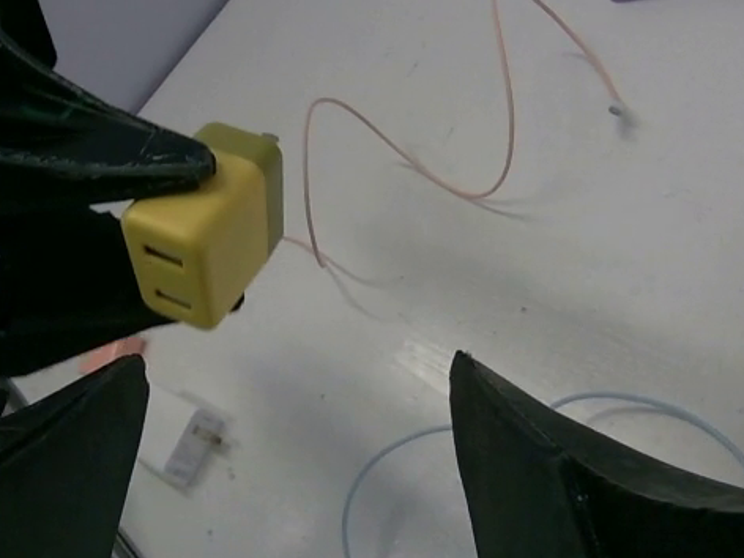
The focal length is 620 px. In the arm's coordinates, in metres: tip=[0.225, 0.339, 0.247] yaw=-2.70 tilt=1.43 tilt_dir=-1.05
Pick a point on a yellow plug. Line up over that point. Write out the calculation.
Yellow plug: at (200, 243)
Where the gripper would land: (518, 532)
Offset right in the image ≈ -0.013 m
Offset up in the image ≈ 0.028 m
Image right, in the arm's axes = (cos(yaw), sin(yaw)) = (cos(-2.70), sin(-2.70)) = (-0.904, -0.427)
Image up, in the arm's axes = (-sin(yaw), cos(yaw)) = (0.427, -0.904)
Move = offset right * image right + offset up * image up = -0.013 * (-0.904, -0.427) + 0.028 * (0.427, -0.904) = (0.024, -0.020) m
Target = tip + move = (0.225, 0.339) + (0.024, -0.020) = (0.249, 0.319) m
Length of the move = sqrt(0.024^2 + (-0.020)^2) = 0.031 m
Lined up before the move (within 0.02 m)? 0.031 >= 0.02, so no
